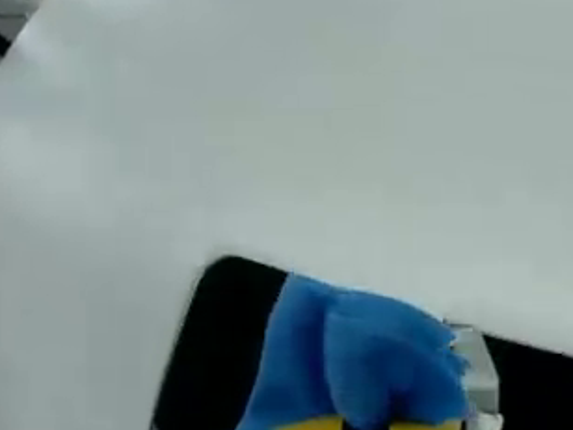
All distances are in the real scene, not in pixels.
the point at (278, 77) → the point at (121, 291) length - 14 cm.
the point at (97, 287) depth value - 20 cm.
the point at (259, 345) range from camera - 15 cm.
